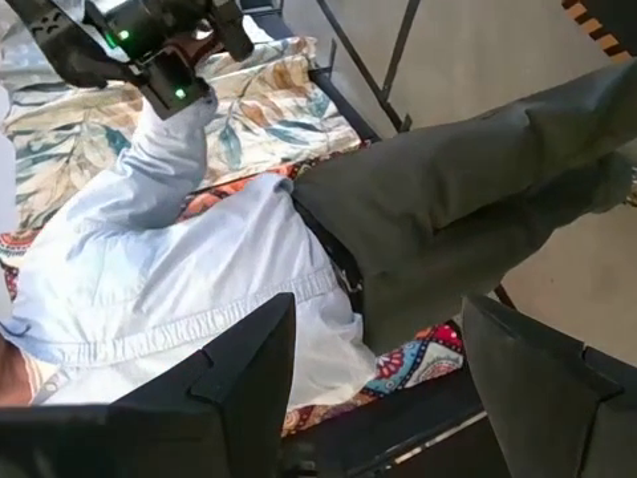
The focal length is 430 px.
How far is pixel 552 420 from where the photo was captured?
0.221ft

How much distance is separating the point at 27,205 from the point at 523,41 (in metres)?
2.019

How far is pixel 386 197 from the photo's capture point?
2.052 ft

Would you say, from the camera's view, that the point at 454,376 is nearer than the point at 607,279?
No

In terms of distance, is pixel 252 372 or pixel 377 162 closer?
pixel 252 372

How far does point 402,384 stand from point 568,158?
4.219ft

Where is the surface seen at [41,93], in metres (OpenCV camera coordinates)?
(-1.484, -0.782, 2.405)

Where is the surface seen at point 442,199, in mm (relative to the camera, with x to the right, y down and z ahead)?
(188, -59, 642)

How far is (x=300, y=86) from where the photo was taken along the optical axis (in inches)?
100.75

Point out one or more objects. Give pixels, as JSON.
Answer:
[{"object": "person", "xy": [191, 252]}]

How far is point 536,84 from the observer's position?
4.210 feet

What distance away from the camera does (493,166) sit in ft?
2.124

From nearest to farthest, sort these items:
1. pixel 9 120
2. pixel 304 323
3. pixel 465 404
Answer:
pixel 304 323 → pixel 465 404 → pixel 9 120

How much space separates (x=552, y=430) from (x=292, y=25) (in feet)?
11.110

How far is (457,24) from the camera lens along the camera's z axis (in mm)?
1537

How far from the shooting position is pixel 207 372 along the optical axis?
0.066m

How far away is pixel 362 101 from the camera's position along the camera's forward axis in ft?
7.851

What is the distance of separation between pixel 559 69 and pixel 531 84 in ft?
0.369
